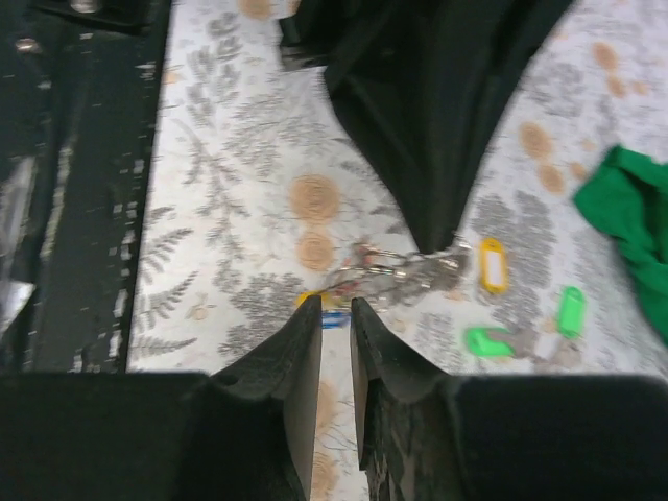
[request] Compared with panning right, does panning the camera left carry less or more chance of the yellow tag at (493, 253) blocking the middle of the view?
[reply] less
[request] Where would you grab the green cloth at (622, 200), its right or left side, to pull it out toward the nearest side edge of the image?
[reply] right
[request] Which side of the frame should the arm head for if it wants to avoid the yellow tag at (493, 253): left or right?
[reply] left
